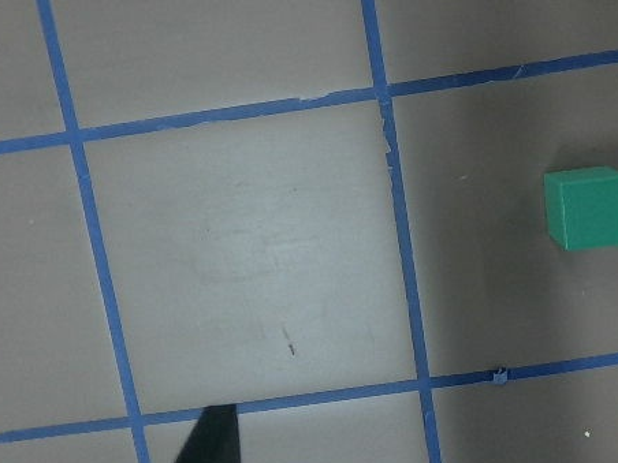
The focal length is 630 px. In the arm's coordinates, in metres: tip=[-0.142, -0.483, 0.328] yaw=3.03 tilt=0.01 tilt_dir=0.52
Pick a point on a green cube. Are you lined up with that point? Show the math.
Green cube: pixel (588, 200)
Where the gripper would land: (400, 211)
Offset right in the image ≈ 0.129 m
Offset up in the image ≈ 0.014 m
Image right, in the arm's axes = (cos(yaw), sin(yaw)) = (cos(3.03), sin(3.03)) = (-0.994, 0.111)
Image up, in the arm's axes = (-sin(yaw), cos(yaw)) = (-0.111, -0.994)
Move = offset right × image right + offset up × image up = 0.129 × (-0.994, 0.111) + 0.014 × (-0.111, -0.994) = (-0.130, 0.000) m
Goal = tip + move = (-0.142, -0.483) + (-0.130, 0.000) = (-0.272, -0.483) m
Length of the move = √((-0.130)² + 0.000²) = 0.130 m
Lined up (within 0.02 m)? 0.130 ≥ 0.02, so no
